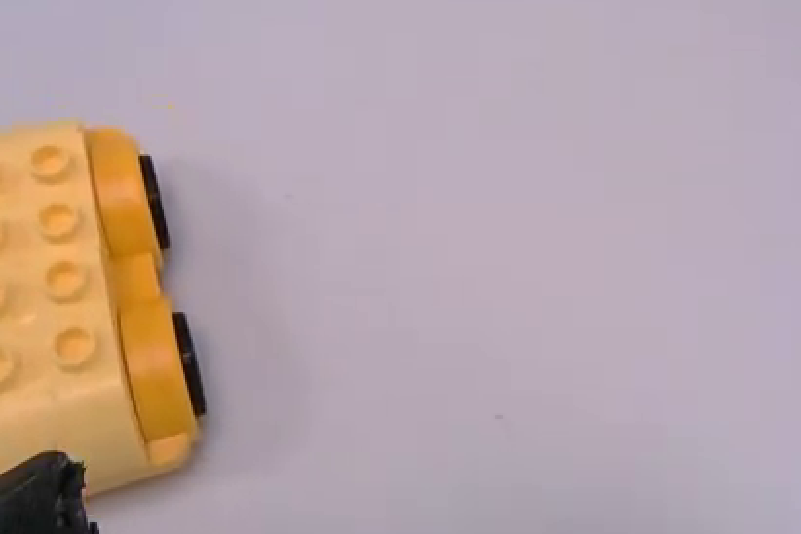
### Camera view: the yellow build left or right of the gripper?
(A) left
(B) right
A

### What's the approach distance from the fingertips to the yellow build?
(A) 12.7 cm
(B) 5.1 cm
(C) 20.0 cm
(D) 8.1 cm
D

